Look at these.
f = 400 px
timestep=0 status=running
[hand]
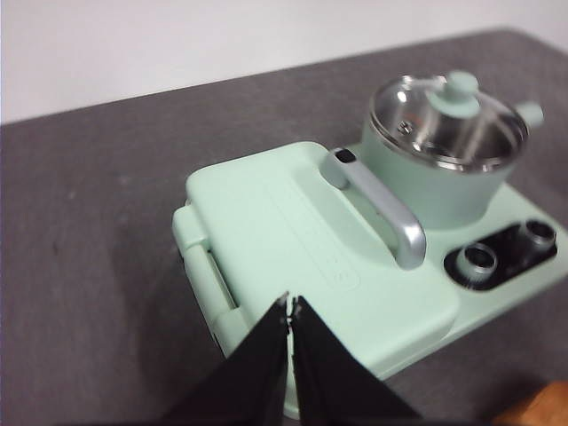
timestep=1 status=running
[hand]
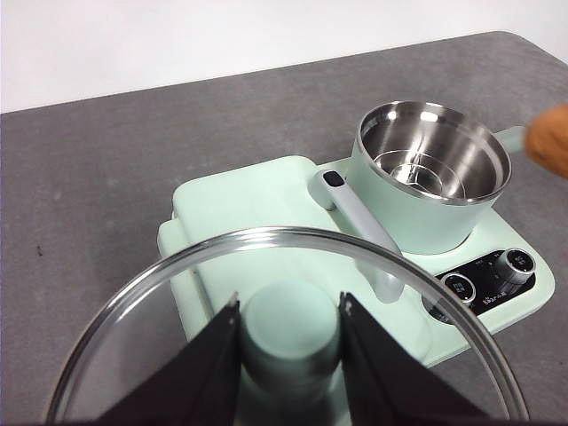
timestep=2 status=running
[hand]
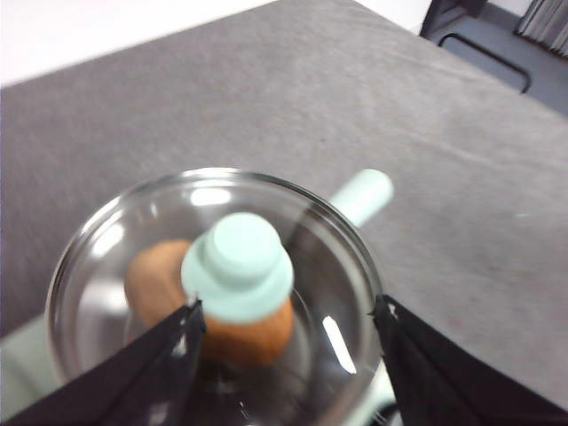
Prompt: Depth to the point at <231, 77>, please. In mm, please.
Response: Around 546mm

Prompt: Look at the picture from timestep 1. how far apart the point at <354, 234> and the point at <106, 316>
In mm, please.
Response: Around 268mm

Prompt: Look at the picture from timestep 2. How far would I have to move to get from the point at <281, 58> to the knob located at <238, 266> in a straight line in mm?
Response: Around 509mm

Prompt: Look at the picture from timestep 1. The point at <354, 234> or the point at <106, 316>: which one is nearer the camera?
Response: The point at <106, 316>

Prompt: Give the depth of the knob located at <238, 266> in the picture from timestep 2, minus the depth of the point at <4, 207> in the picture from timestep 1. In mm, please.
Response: -321mm

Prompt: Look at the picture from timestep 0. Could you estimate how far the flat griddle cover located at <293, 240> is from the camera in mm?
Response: Around 362mm

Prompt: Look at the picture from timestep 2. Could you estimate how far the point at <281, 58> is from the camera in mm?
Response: Around 602mm

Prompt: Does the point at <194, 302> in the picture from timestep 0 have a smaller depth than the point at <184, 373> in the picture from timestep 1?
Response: Nope

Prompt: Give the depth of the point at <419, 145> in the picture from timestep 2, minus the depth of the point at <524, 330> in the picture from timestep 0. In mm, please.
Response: 126mm

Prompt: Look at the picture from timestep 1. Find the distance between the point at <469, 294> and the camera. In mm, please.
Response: Around 379mm

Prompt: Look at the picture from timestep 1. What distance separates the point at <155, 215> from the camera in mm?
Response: Around 498mm

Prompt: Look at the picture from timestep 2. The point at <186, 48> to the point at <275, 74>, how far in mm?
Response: Around 131mm

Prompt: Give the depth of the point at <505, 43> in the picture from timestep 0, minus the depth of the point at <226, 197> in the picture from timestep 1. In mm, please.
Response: 492mm

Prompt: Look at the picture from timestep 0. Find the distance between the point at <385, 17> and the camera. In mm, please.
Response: Around 805mm

